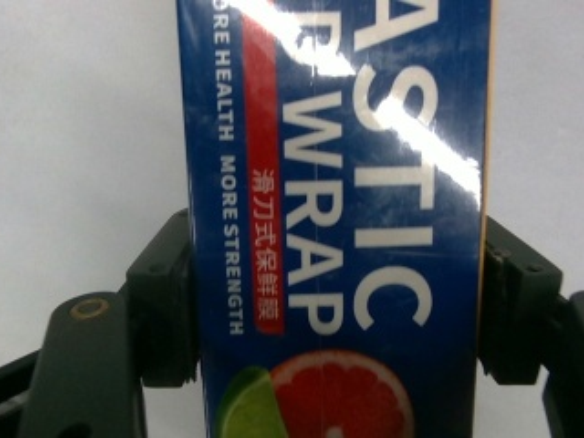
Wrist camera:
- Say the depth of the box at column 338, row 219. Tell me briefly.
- Looks like 5.9 cm.
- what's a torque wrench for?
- Tightening bolts to a set torque.
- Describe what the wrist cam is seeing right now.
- A blue box of plastic wrap sits between two black gripper fingers, with its printing running sideways down the front. It has white English text, a red strip with Chinese characters, and pictures of citrus fruit near the bottom. The background is a plain, pale surface.
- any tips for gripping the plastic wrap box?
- Squeeze gently so the carton doesn't crush.
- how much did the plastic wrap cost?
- Can't tell from the photo.
